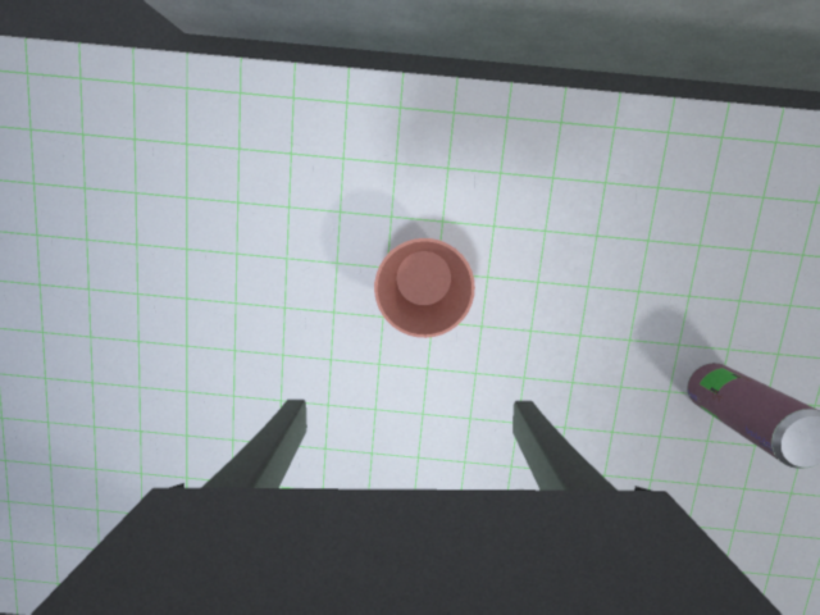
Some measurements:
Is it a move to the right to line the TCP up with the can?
Yes
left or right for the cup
Right
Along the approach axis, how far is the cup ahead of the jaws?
0.358 metres
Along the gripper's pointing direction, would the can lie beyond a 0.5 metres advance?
No
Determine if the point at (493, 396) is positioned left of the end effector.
No
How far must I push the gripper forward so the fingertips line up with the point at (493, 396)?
0.361 metres
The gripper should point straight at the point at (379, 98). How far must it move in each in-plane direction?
0.031 metres left, 0.178 metres up
